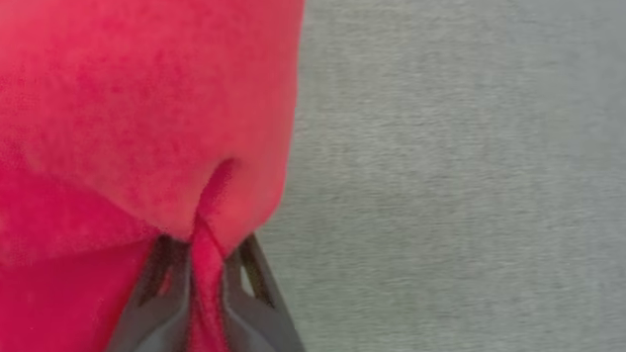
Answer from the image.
Give me the depth of point x=472, y=57. I need it in cm. Answer in JSON. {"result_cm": 22.8}
Estimate the distance that separates point x=454, y=88 and point x=386, y=257. I need it in cm. Answer in JSON. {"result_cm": 7.8}
From the camera, how far is point x=454, y=88? I need it in cm. Answer in JSON. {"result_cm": 22.1}
is point x=406, y=202 further away than 50 centimeters from cam
Answer in JSON. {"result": false}
Check whether the distance from the camera to point x=351, y=295 is below 8 centimeters. Answer in JSON. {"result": false}
